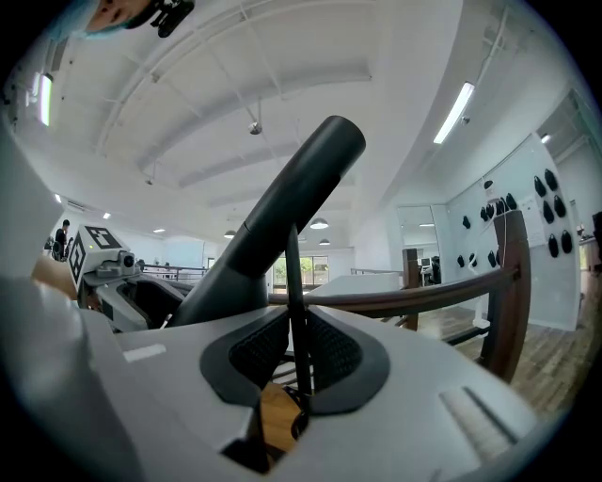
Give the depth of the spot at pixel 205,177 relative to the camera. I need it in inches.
It's about 149.1 in away.
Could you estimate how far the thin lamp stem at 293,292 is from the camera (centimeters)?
Around 11.2 cm.
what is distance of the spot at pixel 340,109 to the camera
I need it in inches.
It's about 80.8 in away.
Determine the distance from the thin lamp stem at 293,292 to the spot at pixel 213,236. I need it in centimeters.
Somewhere around 686.7 cm.
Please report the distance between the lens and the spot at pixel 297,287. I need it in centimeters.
11.3 cm from the camera.
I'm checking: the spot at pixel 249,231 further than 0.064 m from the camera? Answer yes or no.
yes
